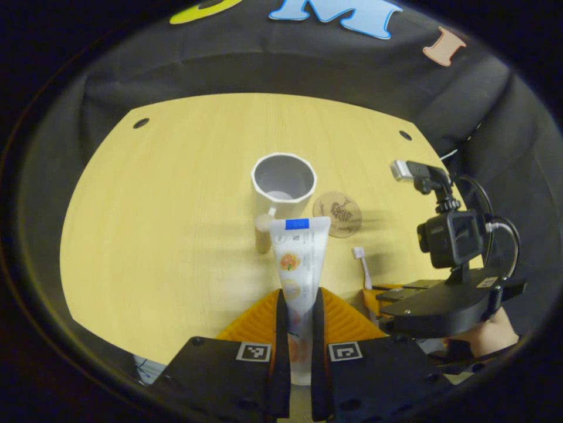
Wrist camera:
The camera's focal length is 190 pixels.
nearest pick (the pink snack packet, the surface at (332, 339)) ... Not in this picture
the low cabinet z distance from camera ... Low cabinet not found
